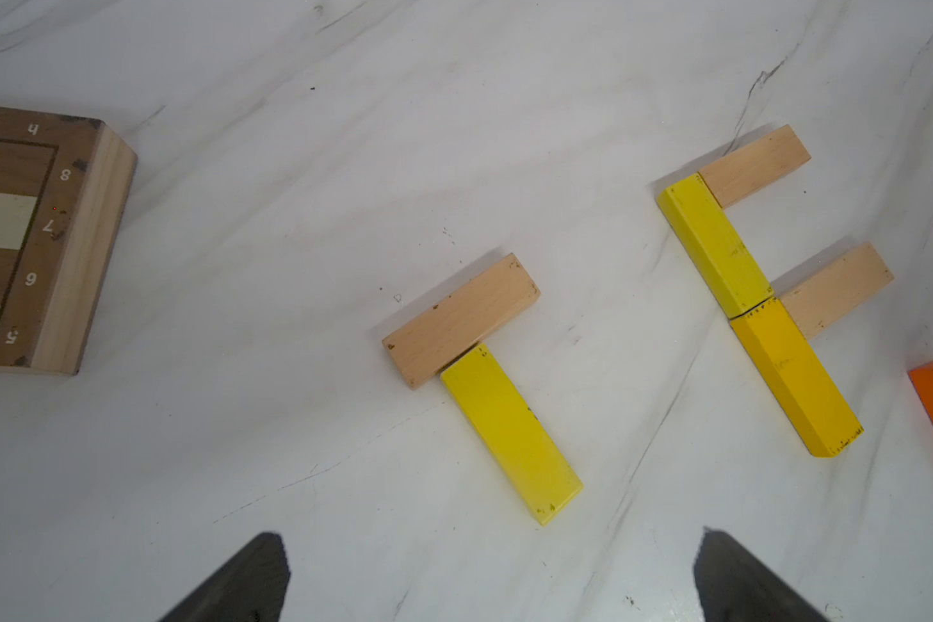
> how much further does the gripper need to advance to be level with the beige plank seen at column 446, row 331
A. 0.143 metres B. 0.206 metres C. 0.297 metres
A.
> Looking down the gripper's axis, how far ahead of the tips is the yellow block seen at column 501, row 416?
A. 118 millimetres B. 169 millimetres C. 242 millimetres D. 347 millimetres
A.
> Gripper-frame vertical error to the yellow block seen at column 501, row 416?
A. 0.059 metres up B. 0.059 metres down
B.
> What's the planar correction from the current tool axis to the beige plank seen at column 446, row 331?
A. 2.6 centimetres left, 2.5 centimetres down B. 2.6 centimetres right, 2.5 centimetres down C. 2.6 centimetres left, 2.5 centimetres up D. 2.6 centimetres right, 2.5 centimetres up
A.
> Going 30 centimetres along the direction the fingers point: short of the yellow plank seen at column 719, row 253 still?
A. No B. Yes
A.
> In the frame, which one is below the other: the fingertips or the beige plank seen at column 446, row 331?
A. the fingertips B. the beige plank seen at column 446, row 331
A.
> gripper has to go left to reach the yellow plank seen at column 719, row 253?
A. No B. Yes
A.
